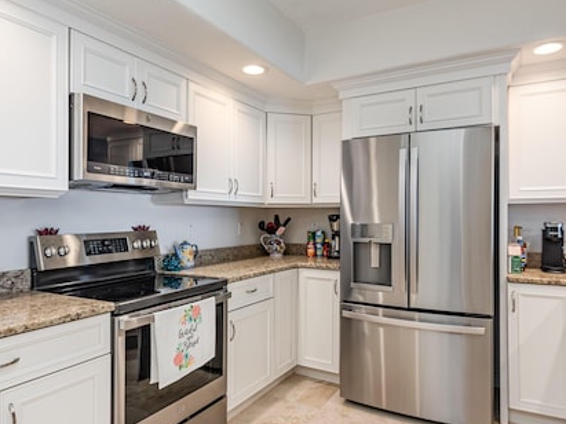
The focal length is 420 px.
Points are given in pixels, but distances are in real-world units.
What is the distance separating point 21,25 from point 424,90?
220cm

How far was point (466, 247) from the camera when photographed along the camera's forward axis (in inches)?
96.2

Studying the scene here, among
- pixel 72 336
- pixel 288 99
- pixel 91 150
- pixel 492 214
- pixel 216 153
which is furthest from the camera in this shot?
pixel 288 99

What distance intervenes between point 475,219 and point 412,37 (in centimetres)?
120

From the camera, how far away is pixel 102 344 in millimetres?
1675

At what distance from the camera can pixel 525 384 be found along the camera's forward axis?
2.47 m

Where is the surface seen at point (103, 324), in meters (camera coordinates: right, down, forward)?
(-0.72, 0.45, 1.68)

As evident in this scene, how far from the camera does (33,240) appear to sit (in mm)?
2018

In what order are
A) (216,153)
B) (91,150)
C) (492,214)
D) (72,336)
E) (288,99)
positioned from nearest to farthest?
1. (72,336)
2. (91,150)
3. (492,214)
4. (216,153)
5. (288,99)

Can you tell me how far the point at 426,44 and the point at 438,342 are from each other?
1.81 meters

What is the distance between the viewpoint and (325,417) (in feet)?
8.62

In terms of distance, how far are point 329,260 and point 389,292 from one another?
2.65ft

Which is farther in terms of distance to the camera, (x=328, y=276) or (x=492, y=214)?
(x=328, y=276)

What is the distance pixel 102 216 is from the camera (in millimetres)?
2396

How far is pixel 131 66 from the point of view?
2211 millimetres

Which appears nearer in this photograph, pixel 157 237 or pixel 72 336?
pixel 72 336

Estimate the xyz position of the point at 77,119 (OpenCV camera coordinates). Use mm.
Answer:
(-931, -420, 1898)

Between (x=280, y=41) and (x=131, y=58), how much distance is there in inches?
39.2

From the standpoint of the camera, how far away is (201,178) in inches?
107

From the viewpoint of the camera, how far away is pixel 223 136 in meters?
2.92

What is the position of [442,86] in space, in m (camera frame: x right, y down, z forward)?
(1.00, -0.79, 2.64)

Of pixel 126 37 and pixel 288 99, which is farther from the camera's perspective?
pixel 288 99

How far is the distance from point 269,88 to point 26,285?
206cm
